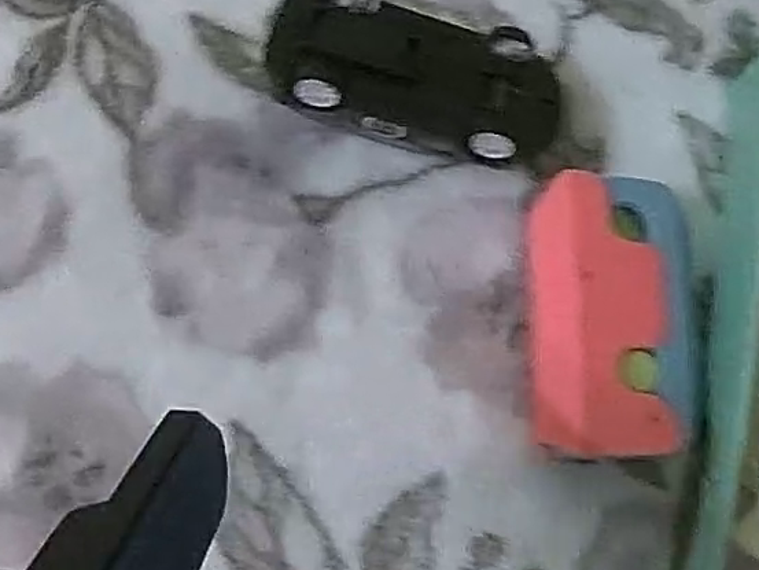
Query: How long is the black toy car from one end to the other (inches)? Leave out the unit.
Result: 2.9
